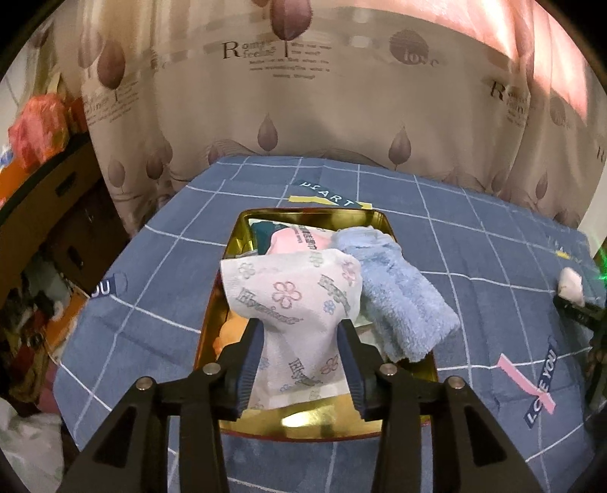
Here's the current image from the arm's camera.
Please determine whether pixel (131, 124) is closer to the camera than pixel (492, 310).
no
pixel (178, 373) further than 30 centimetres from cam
no
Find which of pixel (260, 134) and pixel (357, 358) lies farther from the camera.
pixel (260, 134)
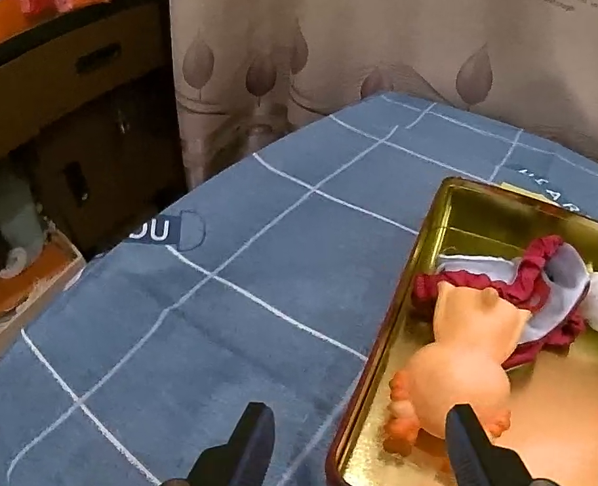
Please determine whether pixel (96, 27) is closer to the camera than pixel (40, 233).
yes
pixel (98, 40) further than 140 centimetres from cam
no
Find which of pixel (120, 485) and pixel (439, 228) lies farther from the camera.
pixel (439, 228)
